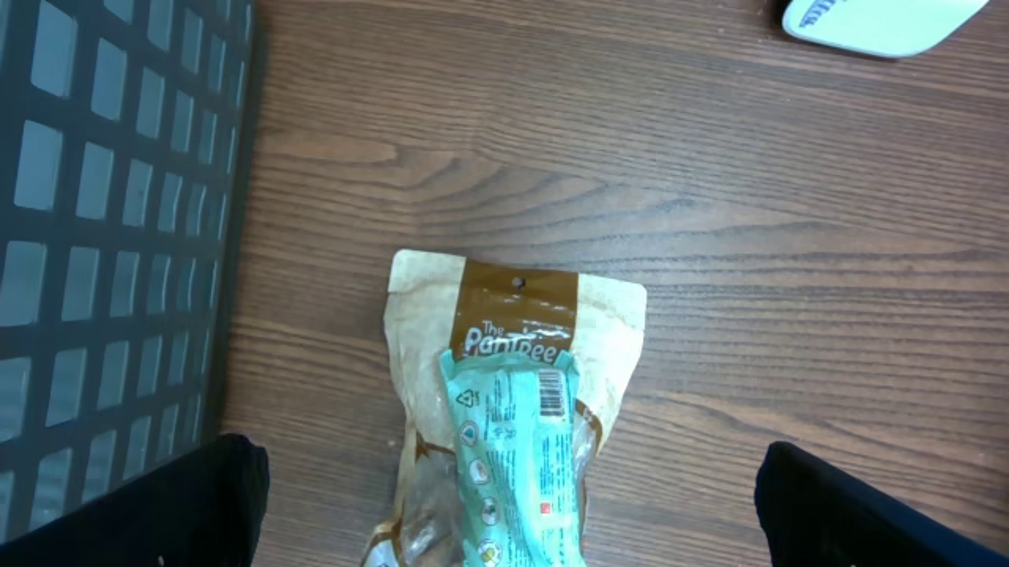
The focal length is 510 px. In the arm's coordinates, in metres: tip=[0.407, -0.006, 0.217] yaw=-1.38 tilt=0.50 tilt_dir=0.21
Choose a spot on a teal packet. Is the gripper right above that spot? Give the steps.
Teal packet: at (510, 391)
Going straight down, the gripper lands at: (506, 361)
Error right in the picture ≈ 0.001 m
Error up in the picture ≈ -0.015 m
Picture right, in the arm's axes = (cos(yaw), sin(yaw)) = (cos(-1.38), sin(-1.38)) = (0.190, -0.982)
Picture up, in the arm's axes = (-sin(yaw), cos(yaw)) = (0.982, 0.190)
Move = error right · picture right + error up · picture up = 0.001 · (0.190, -0.982) + (-0.015) · (0.982, 0.190) = (-0.015, -0.004) m
Goal = tip + move = (0.407, -0.006) + (-0.015, -0.004) = (0.392, -0.010) m
Length of the move = √((-0.015)² + (-0.004)²) = 0.016 m
Lined up (within 0.02 m)? 0.016 < 0.02, so yes
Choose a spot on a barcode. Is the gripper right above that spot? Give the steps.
Barcode: at (552, 377)
Going straight down, the gripper lands at: (506, 361)
Error right in the picture ≈ 0.025 m
Error up in the picture ≈ -0.008 m
Picture right, in the arm's axes = (cos(yaw), sin(yaw)) = (cos(-1.38), sin(-1.38)) = (0.190, -0.982)
Picture up, in the arm's axes = (-sin(yaw), cos(yaw)) = (0.982, 0.190)
Move = error right · picture right + error up · picture up = 0.025 · (0.190, -0.982) + (-0.008) · (0.982, 0.190) = (-0.003, -0.026) m
Goal = tip + move = (0.407, -0.006) + (-0.003, -0.026) = (0.404, -0.032) m
Length of the move = √((-0.003)² + (-0.026)²) = 0.026 m
Lined up (within 0.02 m)? 0.026 ≥ 0.02, so no
